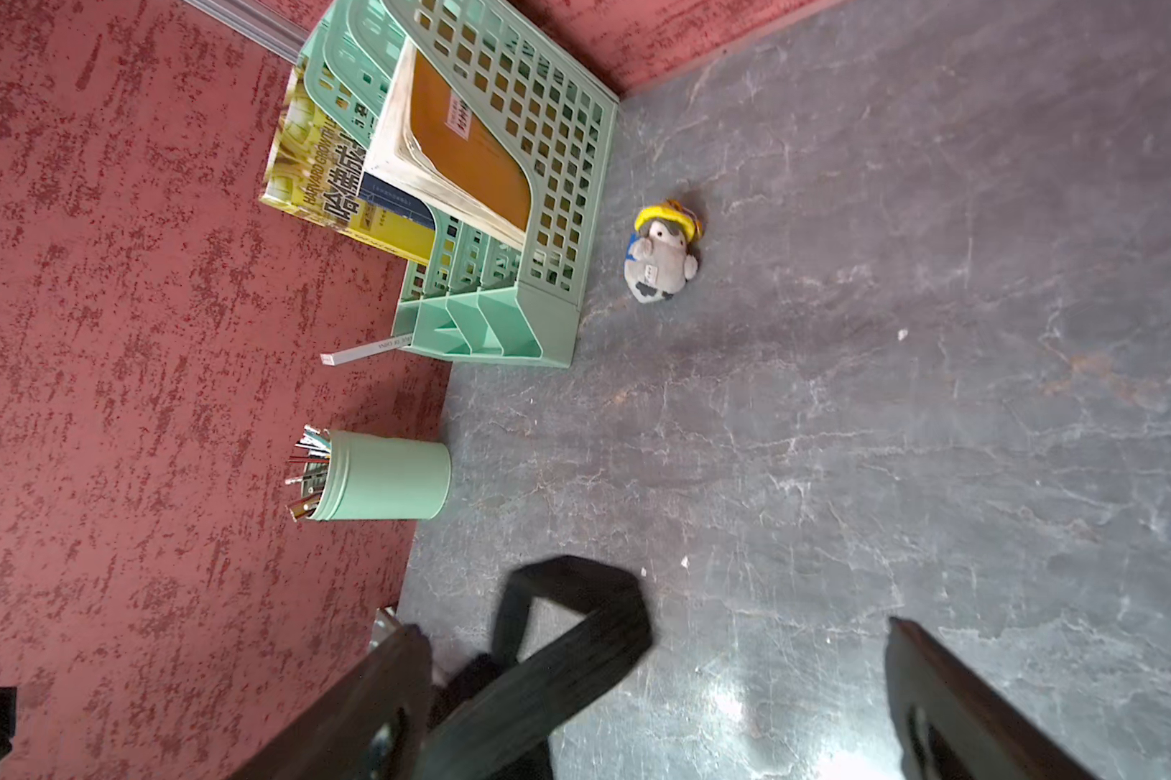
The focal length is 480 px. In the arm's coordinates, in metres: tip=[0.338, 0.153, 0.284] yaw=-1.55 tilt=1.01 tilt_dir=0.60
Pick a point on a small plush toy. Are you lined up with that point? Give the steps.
Small plush toy: pixel (659, 267)
Going straight down, the gripper lands at: (954, 586)
Gap right in the picture: about -0.181 m
Gap up in the picture: about 0.246 m
Picture right, in the arm's axes = (cos(yaw), sin(yaw)) = (cos(-1.55), sin(-1.55)) = (0.021, -1.000)
Picture up, in the arm's axes = (-sin(yaw), cos(yaw)) = (1.000, 0.021)
Move = gap right * picture right + gap up * picture up = -0.181 * (0.021, -1.000) + 0.246 * (1.000, 0.021) = (0.242, 0.186) m
Goal = tip + move = (0.338, 0.153) + (0.242, 0.186) = (0.580, 0.339) m
Length of the move = sqrt(0.242^2 + 0.186^2) = 0.305 m
Lined up (within 0.02 m)? 0.305 >= 0.02, so no
